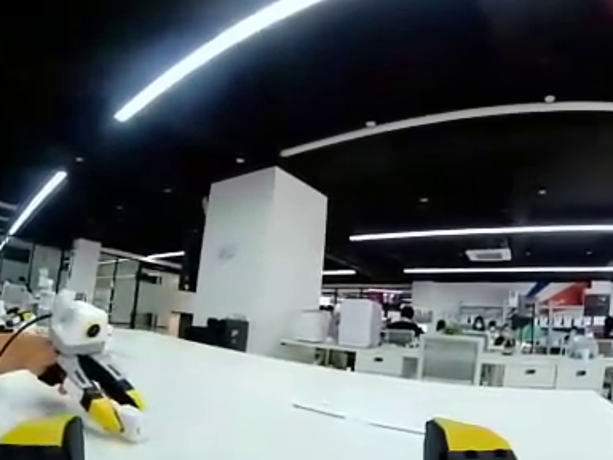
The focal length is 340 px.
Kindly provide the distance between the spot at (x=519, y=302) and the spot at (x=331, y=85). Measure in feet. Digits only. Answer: 16.5
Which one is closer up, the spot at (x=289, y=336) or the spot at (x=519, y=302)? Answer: spot at (x=289, y=336)
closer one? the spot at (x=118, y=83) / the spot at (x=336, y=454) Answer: spot at (x=336, y=454)
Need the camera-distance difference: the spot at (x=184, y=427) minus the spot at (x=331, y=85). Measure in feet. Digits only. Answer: -7.5
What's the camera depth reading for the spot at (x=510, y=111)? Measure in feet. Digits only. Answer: 7.9
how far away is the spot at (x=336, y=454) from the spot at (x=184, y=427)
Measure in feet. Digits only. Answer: 0.7
